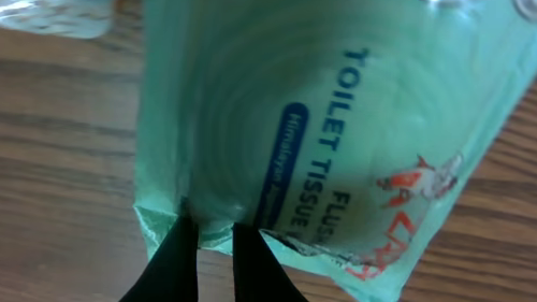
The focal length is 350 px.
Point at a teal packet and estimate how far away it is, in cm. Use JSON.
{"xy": [354, 32], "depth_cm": 7.6}
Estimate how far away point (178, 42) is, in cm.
8.2
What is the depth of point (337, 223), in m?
0.098
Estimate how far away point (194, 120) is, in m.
0.090
